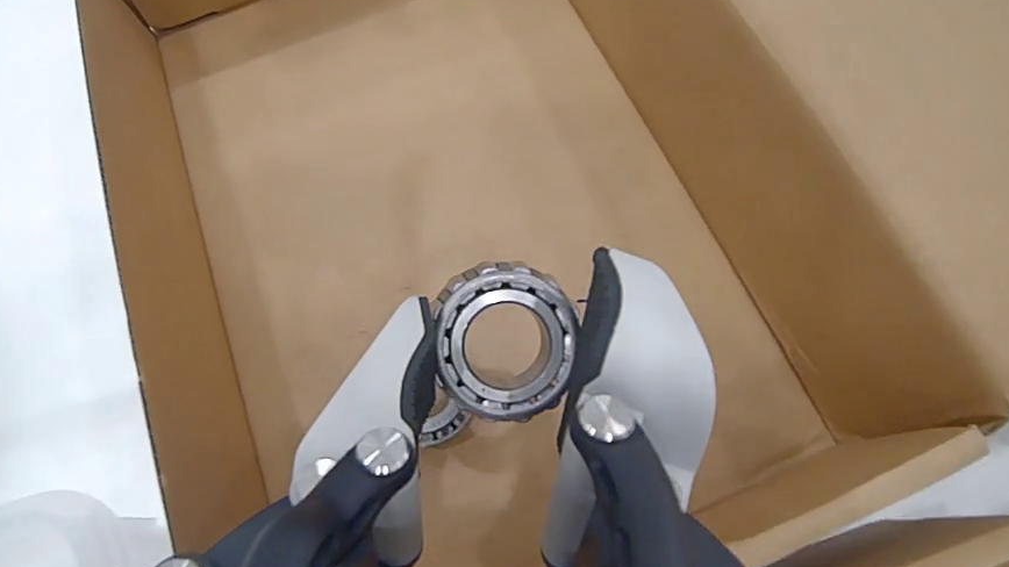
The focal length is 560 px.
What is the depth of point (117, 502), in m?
0.208
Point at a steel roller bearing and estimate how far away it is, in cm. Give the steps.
Pixel: (487, 285)
Opposite edges: (506, 263), (506, 421)
Apparent size = 421 - 263 = 158 px
Physical size: about 3.6 cm
Distance = focal length * physical size / apparent size = 560 * 3.6 / 158 = 12.8 cm
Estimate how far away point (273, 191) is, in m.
0.242
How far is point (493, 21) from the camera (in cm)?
26.4
